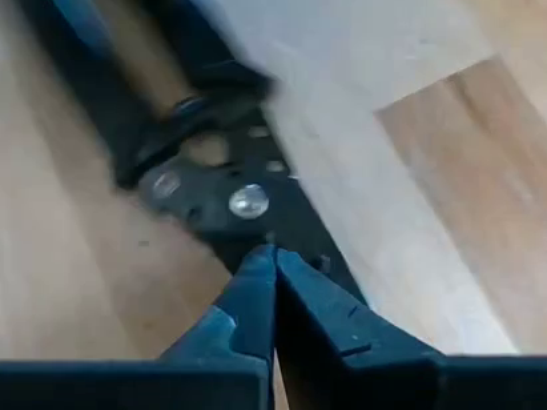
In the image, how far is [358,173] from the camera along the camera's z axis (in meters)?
0.10

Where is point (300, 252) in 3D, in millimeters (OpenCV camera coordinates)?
(6, 11, 101)

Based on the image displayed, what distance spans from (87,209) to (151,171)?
17 millimetres

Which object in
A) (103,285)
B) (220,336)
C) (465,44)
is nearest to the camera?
(220,336)

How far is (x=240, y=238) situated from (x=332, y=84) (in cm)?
4.4

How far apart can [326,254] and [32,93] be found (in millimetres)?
80

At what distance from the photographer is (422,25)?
0.374 feet

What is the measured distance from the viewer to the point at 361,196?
104 mm

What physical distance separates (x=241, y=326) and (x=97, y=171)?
56 mm

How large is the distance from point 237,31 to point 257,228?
5.0 centimetres

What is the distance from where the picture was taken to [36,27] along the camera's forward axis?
10.1cm

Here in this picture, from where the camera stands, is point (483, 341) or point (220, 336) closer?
point (220, 336)

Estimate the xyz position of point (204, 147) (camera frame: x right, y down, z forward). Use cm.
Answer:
(-1.7, -1.4, 10.6)

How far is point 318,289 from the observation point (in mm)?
82

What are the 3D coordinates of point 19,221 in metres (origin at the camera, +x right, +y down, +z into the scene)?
(-0.058, 0.004, 0.092)

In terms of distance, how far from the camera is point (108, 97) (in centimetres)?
10.2

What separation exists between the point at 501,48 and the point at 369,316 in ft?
0.28

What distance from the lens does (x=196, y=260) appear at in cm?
10.0

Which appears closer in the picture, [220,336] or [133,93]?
[220,336]

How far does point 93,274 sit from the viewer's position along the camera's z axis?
9.4 centimetres

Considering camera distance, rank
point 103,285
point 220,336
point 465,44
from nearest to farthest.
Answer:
point 220,336
point 103,285
point 465,44

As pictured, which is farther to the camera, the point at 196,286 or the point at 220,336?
the point at 196,286

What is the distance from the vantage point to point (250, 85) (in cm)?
10.9
